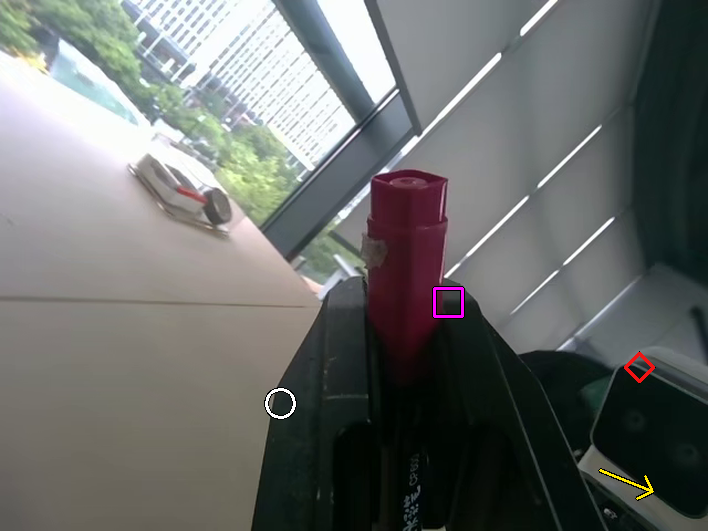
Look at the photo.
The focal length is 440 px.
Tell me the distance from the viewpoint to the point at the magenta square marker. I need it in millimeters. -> 77
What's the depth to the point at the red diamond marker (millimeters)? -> 165
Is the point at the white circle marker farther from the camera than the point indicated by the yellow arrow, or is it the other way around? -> point indicated by the yellow arrow
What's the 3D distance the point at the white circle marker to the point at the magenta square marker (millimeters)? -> 33
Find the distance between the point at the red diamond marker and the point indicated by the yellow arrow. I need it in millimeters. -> 48
